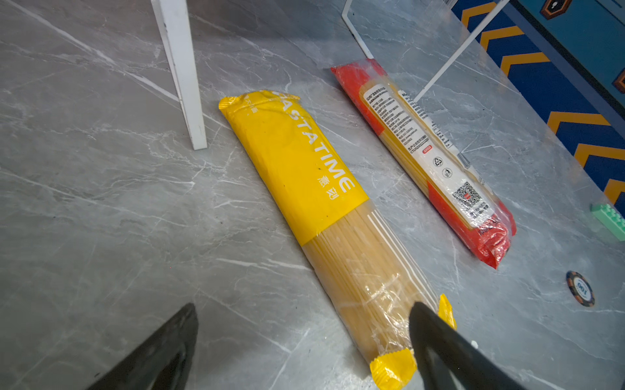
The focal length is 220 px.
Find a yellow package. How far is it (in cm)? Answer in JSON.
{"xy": [374, 282], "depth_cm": 17.3}
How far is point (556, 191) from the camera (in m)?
0.366
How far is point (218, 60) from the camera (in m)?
0.261
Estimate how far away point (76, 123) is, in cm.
18.5
